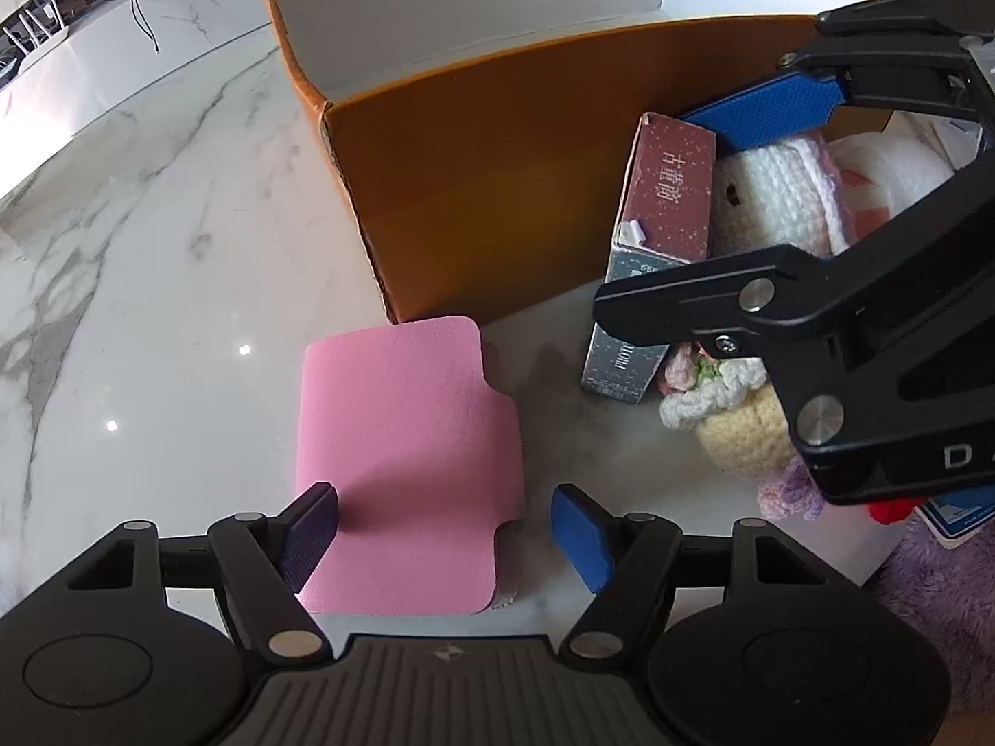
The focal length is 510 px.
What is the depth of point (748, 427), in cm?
13.2
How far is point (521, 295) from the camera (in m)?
0.20
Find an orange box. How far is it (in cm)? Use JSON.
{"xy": [481, 175], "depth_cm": 13.6}
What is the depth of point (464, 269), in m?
0.17
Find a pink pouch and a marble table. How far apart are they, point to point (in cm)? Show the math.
Pink pouch: at (409, 456), depth ≈ 15.8 cm
Marble table: at (124, 298), depth ≈ 24.6 cm
Offset in the image plane ≈ 18.3 cm
Depth offset = 24.6 - 15.8 = 8.8 cm
Straight-line distance = sqrt(offset in the image plane^2 + depth offset^2) = sqrt(18.3^2 + 8.8^2) = 20.3 cm
